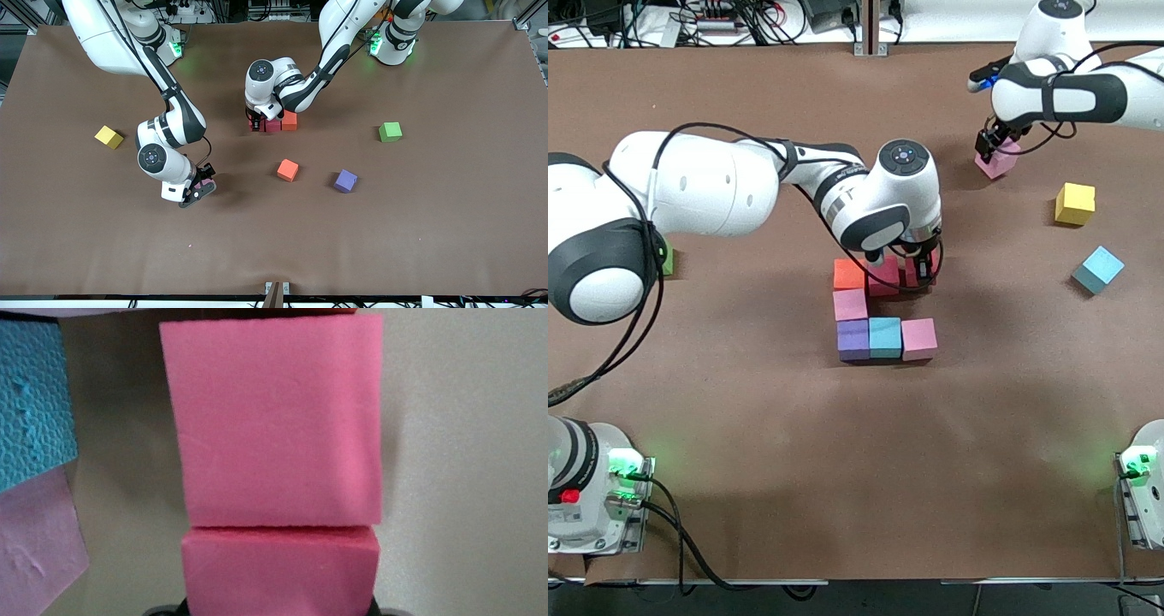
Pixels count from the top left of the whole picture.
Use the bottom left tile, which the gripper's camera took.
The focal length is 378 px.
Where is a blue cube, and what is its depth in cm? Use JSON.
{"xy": [30, 405], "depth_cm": 14.4}
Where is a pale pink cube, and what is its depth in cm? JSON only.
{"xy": [34, 562], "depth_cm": 15.8}
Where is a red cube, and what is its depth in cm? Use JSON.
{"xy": [277, 609], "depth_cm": 11.7}
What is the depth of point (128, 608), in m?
0.195
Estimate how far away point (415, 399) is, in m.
0.157
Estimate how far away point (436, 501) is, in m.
0.169
